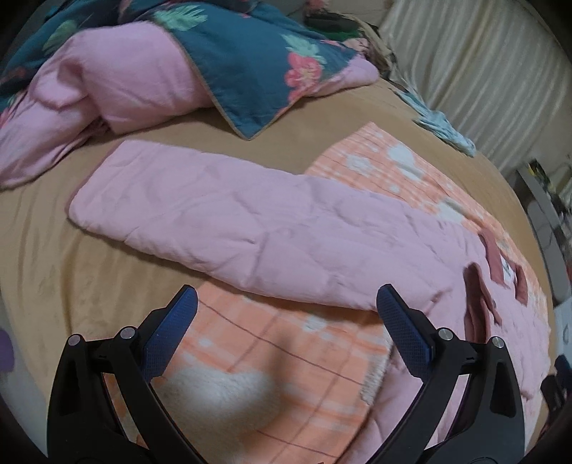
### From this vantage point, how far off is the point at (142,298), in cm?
17.0 centimeters

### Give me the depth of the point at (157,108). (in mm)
291 millimeters

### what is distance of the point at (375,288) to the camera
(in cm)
18.3 centimeters

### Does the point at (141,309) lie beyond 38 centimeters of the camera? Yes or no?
No

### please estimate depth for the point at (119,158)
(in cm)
24.6 centimeters

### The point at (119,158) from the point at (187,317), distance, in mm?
287 millimeters

